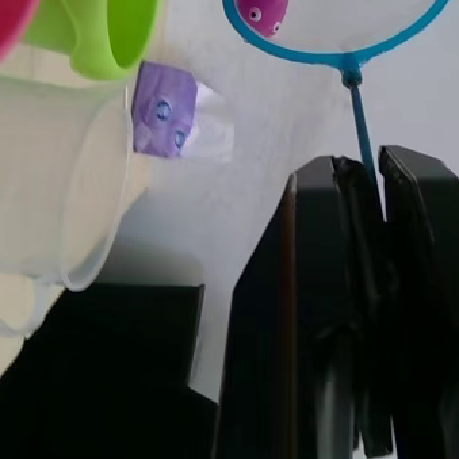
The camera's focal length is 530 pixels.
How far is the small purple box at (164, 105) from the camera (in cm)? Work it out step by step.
Actual size ≈ 10.9 cm
Edges: (154, 154), (172, 68)
Apparent size = sqrt((172 - 154)^2 + (154 - 68)^2) = 88 px
Distance = focal length * actual size / apparent size = 530 * 10.9 / 88 = 65.6 cm
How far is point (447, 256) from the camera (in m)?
0.063
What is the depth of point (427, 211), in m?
0.067
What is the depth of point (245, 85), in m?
0.737
